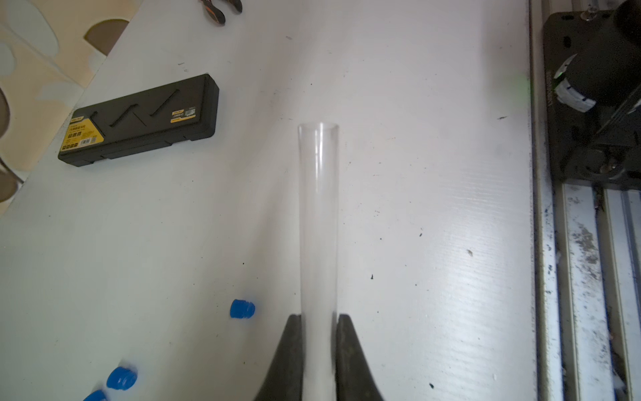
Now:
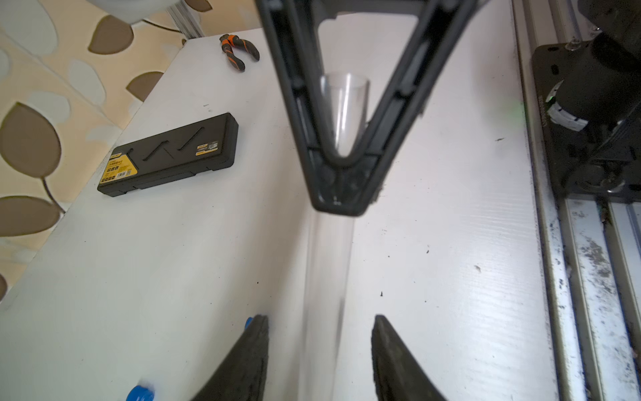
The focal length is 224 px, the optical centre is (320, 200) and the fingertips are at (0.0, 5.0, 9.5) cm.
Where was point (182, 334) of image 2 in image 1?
[164, 315]
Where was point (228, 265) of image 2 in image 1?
[211, 245]
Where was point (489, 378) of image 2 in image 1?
[473, 359]
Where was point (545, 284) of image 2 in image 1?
[534, 269]
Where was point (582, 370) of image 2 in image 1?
[560, 351]
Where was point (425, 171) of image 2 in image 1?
[423, 150]
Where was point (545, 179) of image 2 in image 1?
[544, 162]
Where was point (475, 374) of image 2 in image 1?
[460, 355]
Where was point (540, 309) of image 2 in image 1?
[526, 294]
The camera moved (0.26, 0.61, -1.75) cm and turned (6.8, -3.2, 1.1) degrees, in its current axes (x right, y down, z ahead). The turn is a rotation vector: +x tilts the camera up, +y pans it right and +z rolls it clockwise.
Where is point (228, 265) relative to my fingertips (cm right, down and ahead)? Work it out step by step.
Same point in image 1: (211, 245)
Lens distortion: small
Corrected for the turn = (211, 245) rotated by (-6.8, 3.2, -1.1) degrees = (224, 274)
Shift in y = 274 - 265 = 9 px, too small to triangulate
Estimated depth ~ 27.4 cm
Right of the camera ~ -11.2 cm
Down from the camera ~ 7.5 cm
Offset = (right, down, depth) - fingertips = (-11.2, 7.5, 27.4) - (0.0, 5.0, 9.5) = (-11.2, 2.5, 17.9) cm
Between the fingers? no
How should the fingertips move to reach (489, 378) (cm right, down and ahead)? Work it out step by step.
Same point in image 1: (473, 359)
Lens distortion: small
Corrected for the turn = (473, 359) rotated by (-6.8, 3.2, -1.1) degrees = (513, 408)
Shift in y = 408 - 378 = 30 px
Pixels from centre = 408 - 200 = 208 px
Depth = (focal length * move down - pixels from centre * move ahead) / shift = (224 * 0.61 - 208 * (-1.75)) / 30 = (136.64 - (-364)) / 30 = 500.64 / 30 = 16.7 cm
Right of the camera ~ 12.7 cm
Down from the camera ~ 12.5 cm
Offset = (right, down, depth) - fingertips = (12.7, 12.5, 16.7) - (0.0, 5.0, 9.5) = (12.7, 7.5, 7.2) cm
Between the fingers? no
